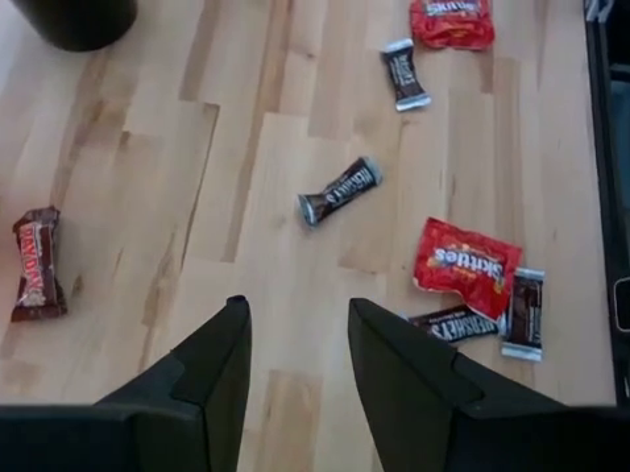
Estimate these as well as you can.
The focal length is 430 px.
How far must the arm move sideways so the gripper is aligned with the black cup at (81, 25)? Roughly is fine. Left by 18 centimeters.
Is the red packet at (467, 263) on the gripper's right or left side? Right.
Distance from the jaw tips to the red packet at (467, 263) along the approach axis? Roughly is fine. 23 centimeters.
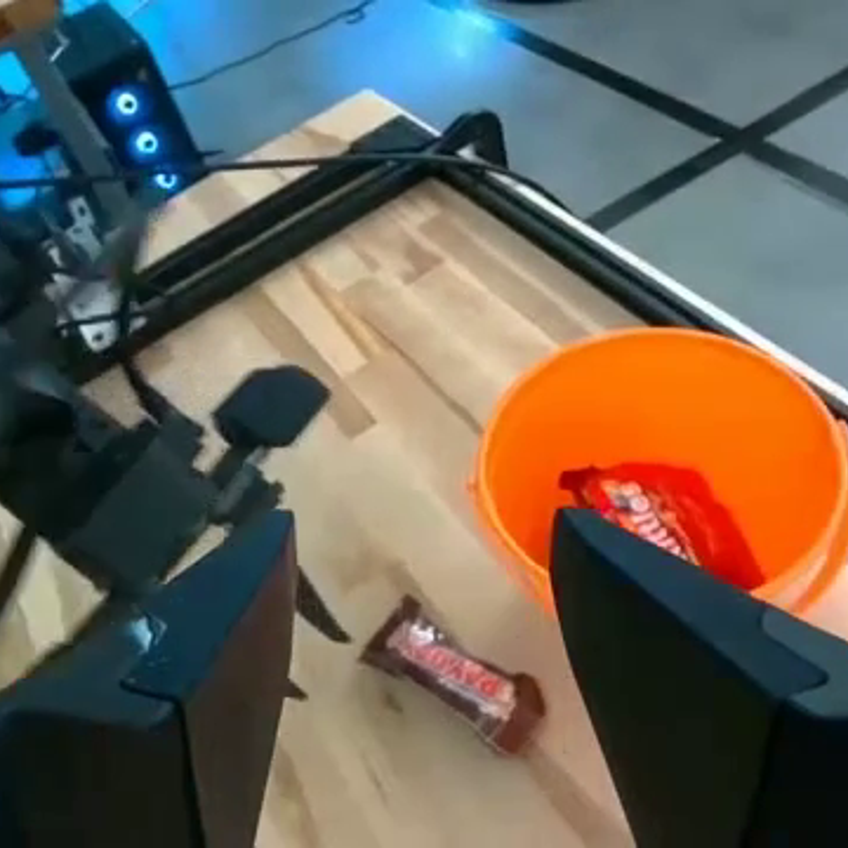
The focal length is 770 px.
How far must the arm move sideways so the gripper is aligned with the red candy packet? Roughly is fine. Right by 13 centimeters.
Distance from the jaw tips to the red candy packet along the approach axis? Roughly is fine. 25 centimeters.
